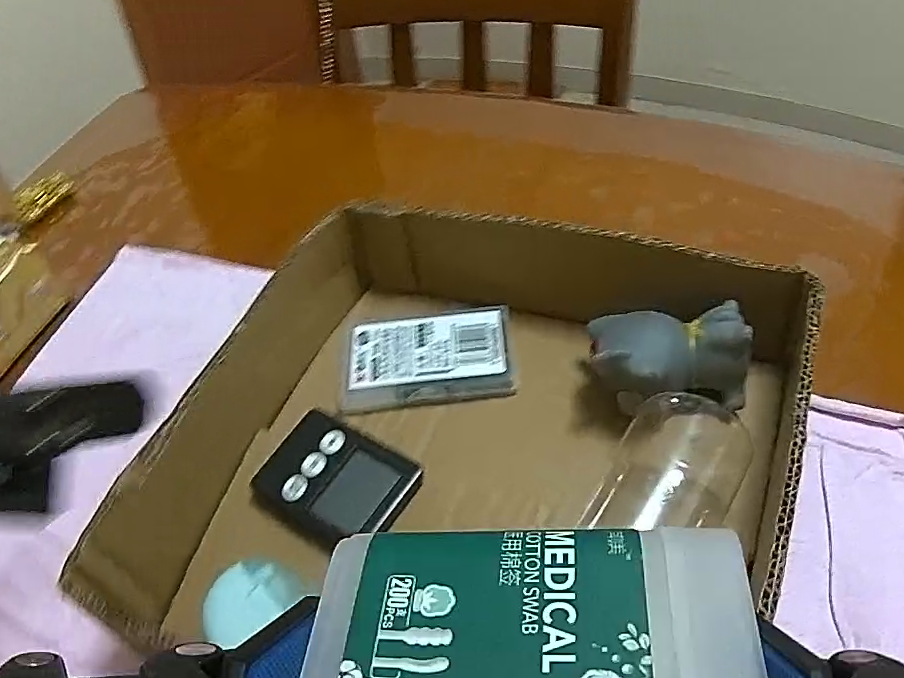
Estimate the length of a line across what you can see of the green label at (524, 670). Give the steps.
Real size ≈ 4.6 cm
Opposite edges: (339, 675), (652, 667)
Size in pixels = √((652 − 339)² + (675 − 667)²) = 313 px
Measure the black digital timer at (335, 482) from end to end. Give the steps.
Real size ≈ 5.5 cm
Opposite edges: (299, 535), (368, 436)
Size in pixels = √((368 − 299)² + (535 − 436)²) = 121 px
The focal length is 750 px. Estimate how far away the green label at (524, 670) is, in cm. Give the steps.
Depth = focal length × real size ÷ size in pixels = 750 × 4.6 ÷ 313 = 11.0 cm
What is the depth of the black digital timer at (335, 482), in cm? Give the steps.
Depth = focal length × real size ÷ size in pixels = 750 × 5.5 ÷ 121 = 34.1 cm
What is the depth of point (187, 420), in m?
0.301
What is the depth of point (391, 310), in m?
0.406
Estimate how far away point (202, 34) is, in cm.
152.2
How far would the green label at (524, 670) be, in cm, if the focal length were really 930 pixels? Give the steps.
Depth = focal length × real size ÷ size in pixels = 930 × 4.6 ÷ 313 = 13.7 cm
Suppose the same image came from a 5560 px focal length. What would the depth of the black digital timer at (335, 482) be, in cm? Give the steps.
Depth = focal length × real size ÷ size in pixels = 5560 × 5.5 ÷ 121 = 252.7 cm
